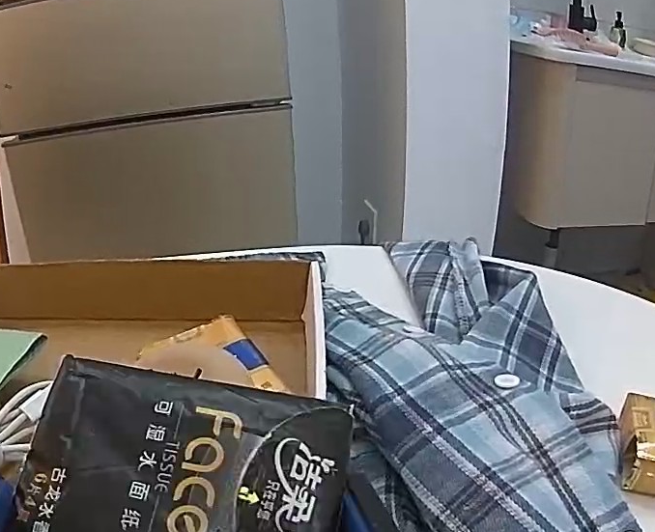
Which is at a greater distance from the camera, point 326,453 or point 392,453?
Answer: point 392,453
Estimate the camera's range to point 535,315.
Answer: 342 mm
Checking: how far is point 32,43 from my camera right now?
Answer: 853 mm
